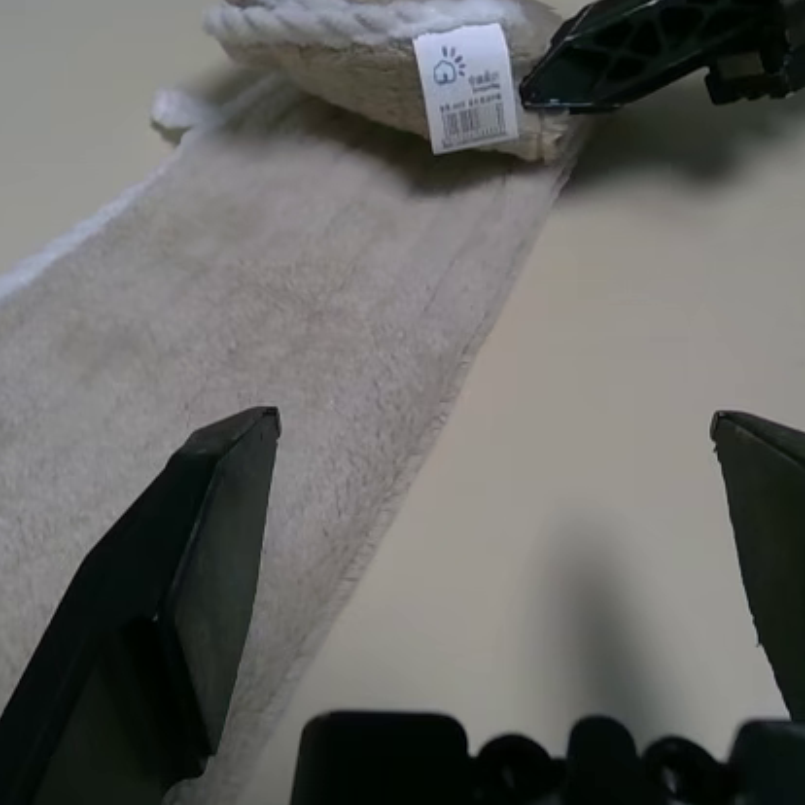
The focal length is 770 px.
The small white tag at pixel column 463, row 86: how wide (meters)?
0.028 m
